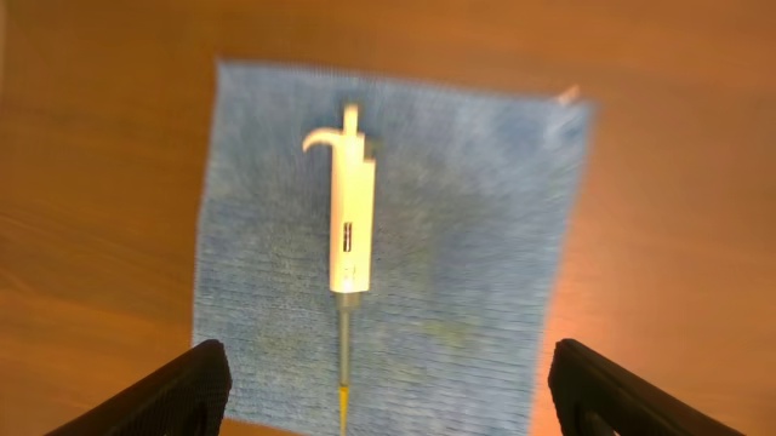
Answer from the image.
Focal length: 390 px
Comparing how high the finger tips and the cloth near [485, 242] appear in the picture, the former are lower.
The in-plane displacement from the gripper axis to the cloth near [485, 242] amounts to 6.9 centimetres right and 7.6 centimetres down.
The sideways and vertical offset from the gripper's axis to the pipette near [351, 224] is 3.2 centimetres left and 5.6 centimetres down.
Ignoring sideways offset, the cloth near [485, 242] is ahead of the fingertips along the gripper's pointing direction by 19.5 centimetres.
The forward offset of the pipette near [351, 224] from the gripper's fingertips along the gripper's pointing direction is 18.0 centimetres.
